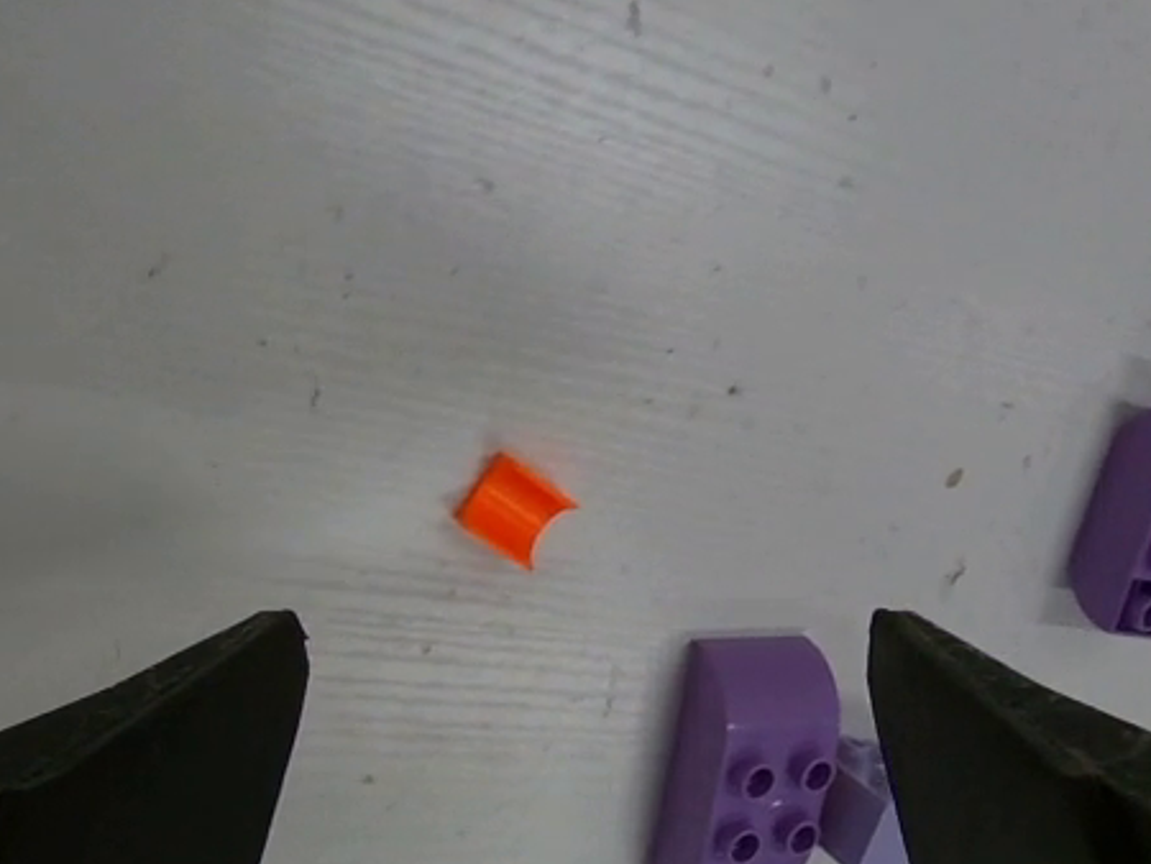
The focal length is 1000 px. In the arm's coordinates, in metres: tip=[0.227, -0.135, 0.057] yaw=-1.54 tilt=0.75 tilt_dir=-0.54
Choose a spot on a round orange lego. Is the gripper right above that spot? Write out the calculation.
Round orange lego: at (512, 502)
Where the gripper would land: (481, 553)
Gap right in the image ≈ 0.006 m
Gap up in the image ≈ 0.010 m
Image right, in the arm's axes = (cos(yaw), sin(yaw)) = (cos(-1.54), sin(-1.54)) = (0.031, -1.000)
Image up, in the arm's axes = (-sin(yaw), cos(yaw)) = (1.000, 0.031)
Move = gap right × image right + gap up × image up = 0.006 × (0.031, -1.000) + 0.010 × (1.000, 0.031) = (0.010, -0.006) m
Goal = tip + move = (0.227, -0.135) + (0.010, -0.006) = (0.237, -0.141) m
Length of the move = √(0.010² + (-0.006)²) = 0.012 m
Lined up (within 0.02 m)? 0.012 < 0.02, so yes
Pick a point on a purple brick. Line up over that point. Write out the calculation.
Purple brick: at (755, 737)
Where the gripper would land: (481, 553)
Gap right in the image ≈ 0.055 m
Gap up in the image ≈ -0.046 m
Image right, in the arm's axes = (cos(yaw), sin(yaw)) = (cos(-1.54), sin(-1.54)) = (0.031, -1.000)
Image up, in the arm's axes = (-sin(yaw), cos(yaw)) = (1.000, 0.031)
Move = gap right × image right + gap up × image up = 0.055 × (0.031, -1.000) + (-0.046) × (1.000, 0.031) = (-0.044, -0.056) m
Goal = tip + move = (0.227, -0.135) + (-0.044, -0.056) = (0.183, -0.191) m
Length of the move = √((-0.044)² + (-0.056)²) = 0.071 m
Lined up before moving (within 0.02 m)? 0.071 ≥ 0.02, so no
